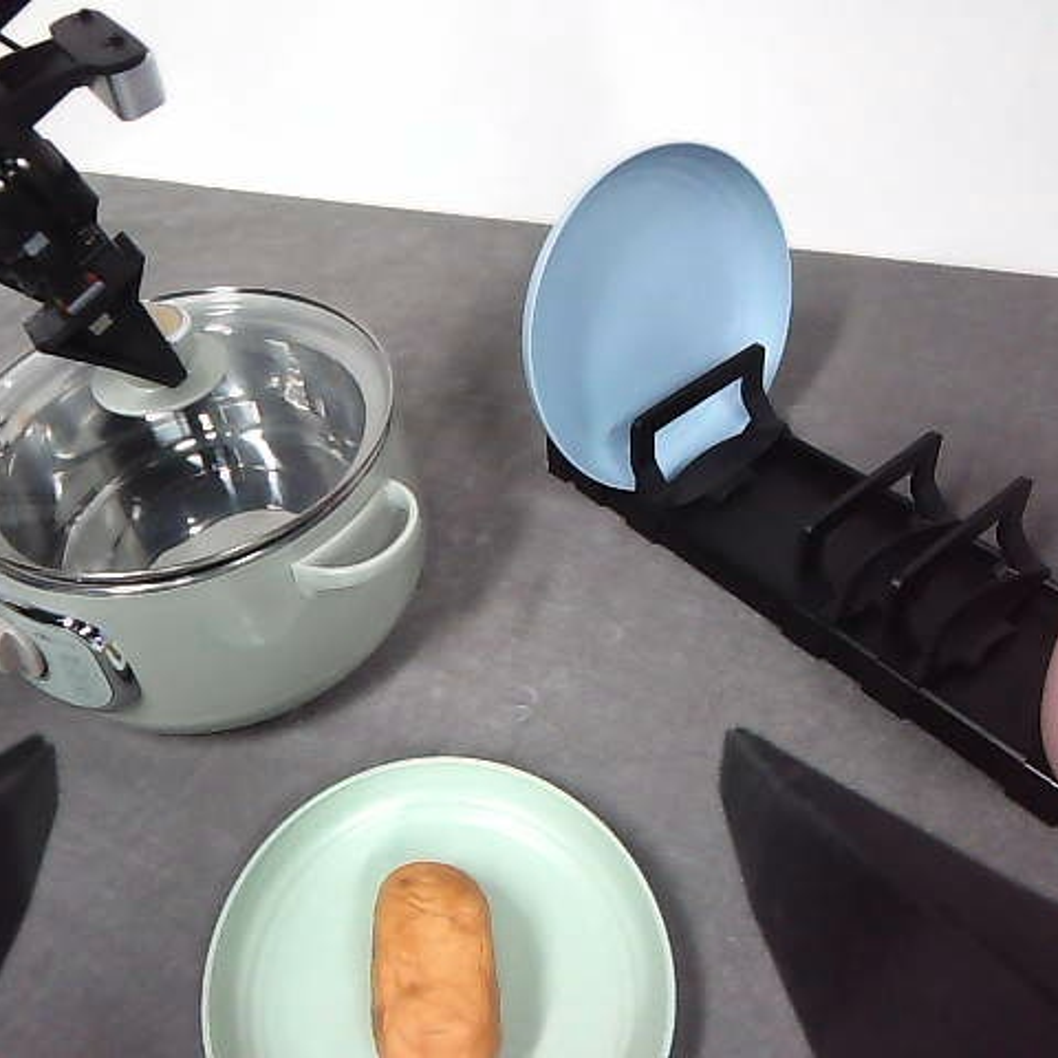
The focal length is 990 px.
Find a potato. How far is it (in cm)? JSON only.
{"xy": [430, 959], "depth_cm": 40.2}
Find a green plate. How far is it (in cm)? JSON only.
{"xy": [591, 884], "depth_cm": 45.7}
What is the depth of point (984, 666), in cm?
50.9
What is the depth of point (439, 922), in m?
0.412
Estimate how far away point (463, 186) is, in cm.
91.2
